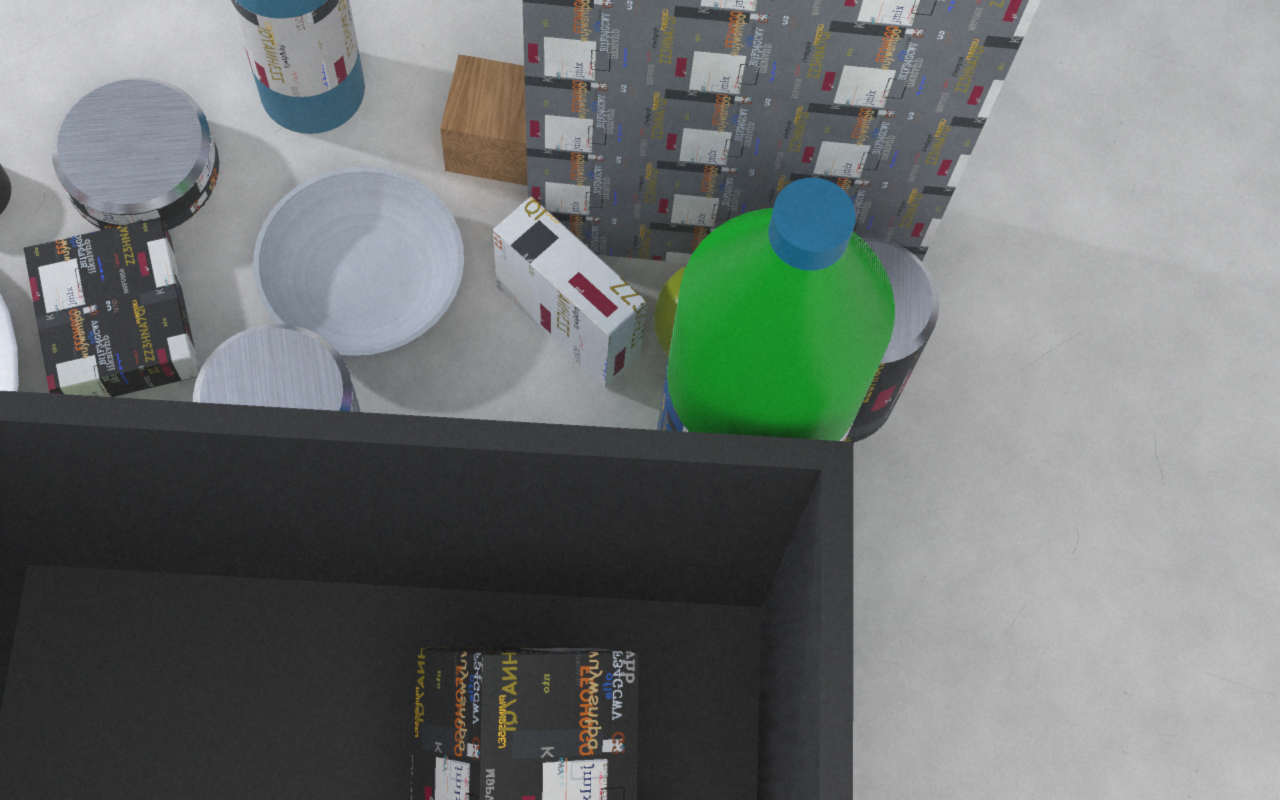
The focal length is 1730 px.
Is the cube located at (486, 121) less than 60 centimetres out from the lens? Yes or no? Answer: No
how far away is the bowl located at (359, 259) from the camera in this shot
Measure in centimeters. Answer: ~95 centimetres
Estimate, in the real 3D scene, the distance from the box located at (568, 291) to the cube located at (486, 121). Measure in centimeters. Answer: ~12 centimetres
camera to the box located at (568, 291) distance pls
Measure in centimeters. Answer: ~87 centimetres
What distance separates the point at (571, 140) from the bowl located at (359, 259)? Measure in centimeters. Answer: ~17 centimetres
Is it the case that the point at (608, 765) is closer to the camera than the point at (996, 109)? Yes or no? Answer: Yes
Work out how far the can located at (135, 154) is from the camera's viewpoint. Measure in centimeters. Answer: ~93 centimetres
